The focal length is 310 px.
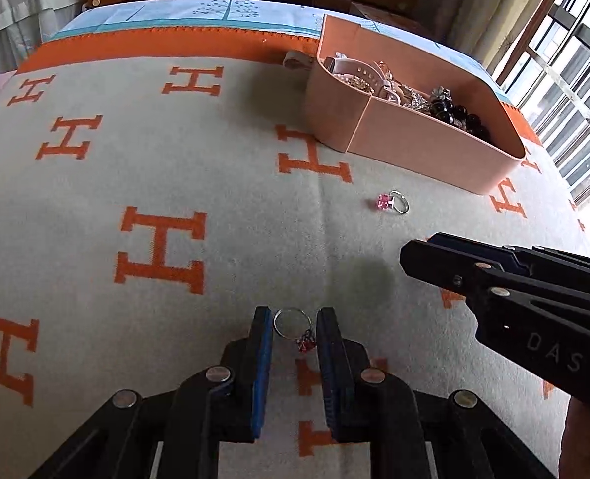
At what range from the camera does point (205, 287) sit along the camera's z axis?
13.5 centimetres

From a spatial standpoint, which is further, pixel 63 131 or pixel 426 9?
pixel 426 9

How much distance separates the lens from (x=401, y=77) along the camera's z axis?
25.6 centimetres

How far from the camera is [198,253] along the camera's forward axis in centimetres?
14.2

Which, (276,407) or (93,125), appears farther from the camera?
(93,125)

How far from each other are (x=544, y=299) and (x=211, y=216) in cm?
15.1

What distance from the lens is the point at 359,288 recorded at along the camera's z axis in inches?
5.89

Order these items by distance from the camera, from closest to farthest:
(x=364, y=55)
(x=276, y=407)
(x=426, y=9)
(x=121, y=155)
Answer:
(x=276, y=407) → (x=121, y=155) → (x=364, y=55) → (x=426, y=9)

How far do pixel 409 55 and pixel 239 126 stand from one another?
0.590 feet

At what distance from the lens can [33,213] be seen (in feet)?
0.429

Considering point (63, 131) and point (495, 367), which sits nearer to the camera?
point (495, 367)

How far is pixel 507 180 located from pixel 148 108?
308 millimetres

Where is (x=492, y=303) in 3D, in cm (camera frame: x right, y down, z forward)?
(6.2, 2.0, 8.0)

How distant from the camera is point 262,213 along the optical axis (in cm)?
16.0

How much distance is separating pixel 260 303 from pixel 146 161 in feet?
0.353

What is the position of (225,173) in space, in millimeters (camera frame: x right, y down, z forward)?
(-39, -38, 168)

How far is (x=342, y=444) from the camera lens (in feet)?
0.366

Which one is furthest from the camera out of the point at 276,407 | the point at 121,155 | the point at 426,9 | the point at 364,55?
the point at 426,9

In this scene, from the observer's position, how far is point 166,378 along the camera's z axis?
0.112 metres

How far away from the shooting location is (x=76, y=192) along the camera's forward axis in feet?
0.469

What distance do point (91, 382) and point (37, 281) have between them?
2.42 inches

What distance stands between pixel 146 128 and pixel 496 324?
0.213m

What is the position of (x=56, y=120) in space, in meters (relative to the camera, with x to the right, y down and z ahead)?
(-0.181, -0.091, 0.166)
